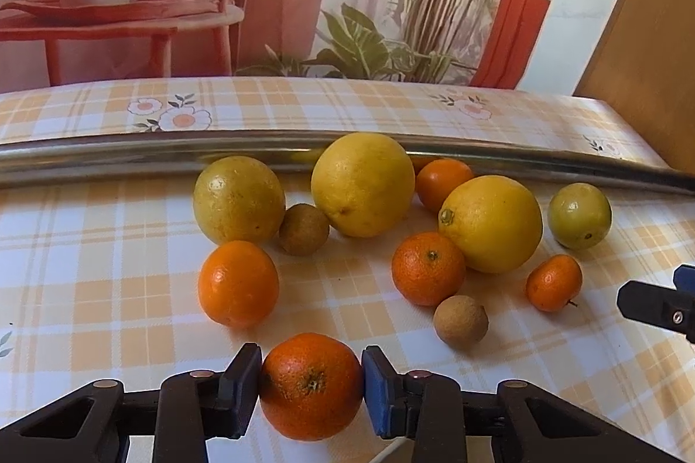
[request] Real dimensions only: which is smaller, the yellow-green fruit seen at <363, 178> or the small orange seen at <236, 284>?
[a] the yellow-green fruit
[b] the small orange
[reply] b
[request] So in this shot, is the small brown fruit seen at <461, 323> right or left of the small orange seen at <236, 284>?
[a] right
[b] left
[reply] a
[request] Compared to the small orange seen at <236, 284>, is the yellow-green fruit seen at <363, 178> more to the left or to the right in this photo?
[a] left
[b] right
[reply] b
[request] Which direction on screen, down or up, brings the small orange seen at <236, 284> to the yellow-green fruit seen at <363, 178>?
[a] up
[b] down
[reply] a
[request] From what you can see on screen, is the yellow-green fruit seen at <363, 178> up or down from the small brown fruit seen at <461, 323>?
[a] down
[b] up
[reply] b
